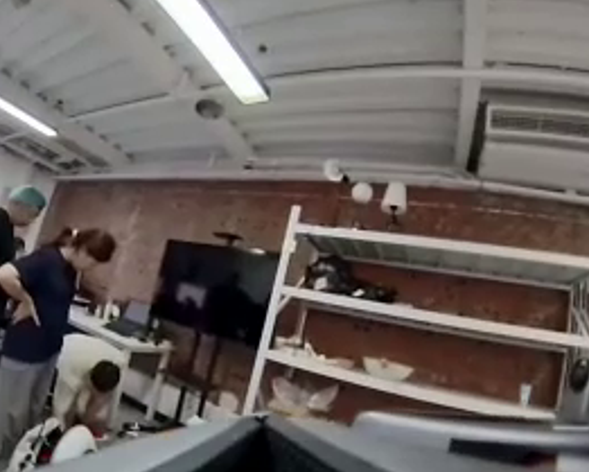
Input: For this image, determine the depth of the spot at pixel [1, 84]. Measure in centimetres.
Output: Approx. 263.7 centimetres.
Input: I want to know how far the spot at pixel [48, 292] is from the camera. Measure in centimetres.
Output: Approx. 133.5 centimetres.
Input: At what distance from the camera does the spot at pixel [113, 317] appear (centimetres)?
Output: Approx. 312.4 centimetres.
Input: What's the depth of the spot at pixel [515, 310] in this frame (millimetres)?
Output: Approx. 2204 millimetres.
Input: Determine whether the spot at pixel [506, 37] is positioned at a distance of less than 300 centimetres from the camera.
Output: Yep.
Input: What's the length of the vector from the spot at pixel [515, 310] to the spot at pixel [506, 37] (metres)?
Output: Approx. 1.740 metres.
